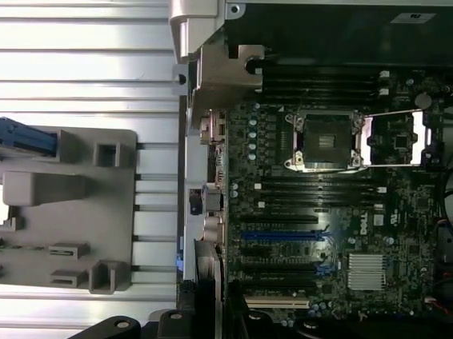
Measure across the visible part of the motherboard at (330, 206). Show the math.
Actual size ≈ 30.3 cm
Edge pixels: (327, 317), (334, 70)
Size in the image = sqrt((334 - 327)^2 + (317 - 70)^2) = 247 px
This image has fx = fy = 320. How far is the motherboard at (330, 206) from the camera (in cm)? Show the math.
Depth = focal length * actual size / size in the image = 320 * 30.3 / 247 = 39.3 cm
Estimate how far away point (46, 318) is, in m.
0.415
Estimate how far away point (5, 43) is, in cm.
40.6
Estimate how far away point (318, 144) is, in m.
0.381
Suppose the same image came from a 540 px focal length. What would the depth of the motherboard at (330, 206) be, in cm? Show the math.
Depth = focal length * actual size / size in the image = 540 * 30.3 / 247 = 66.2 cm
